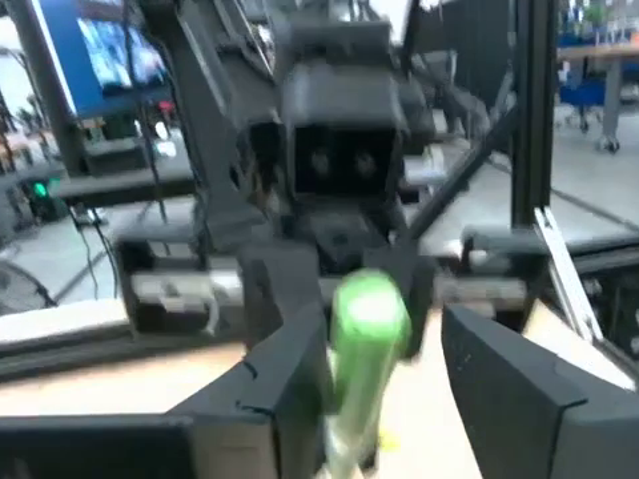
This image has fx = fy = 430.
Between the point at x=153, y=281 and the point at x=433, y=402, the one lying at greater depth is the point at x=433, y=402.
Measured from the camera, the point at x=236, y=350 is 50.1 cm away.
The scene depth at the point at x=180, y=313 is 20.4 cm.
The distance between the camera and the point at x=463, y=329 comes out to 8.8 cm.
The estimated depth of the point at x=501, y=333 from the camera is 8.4 cm.
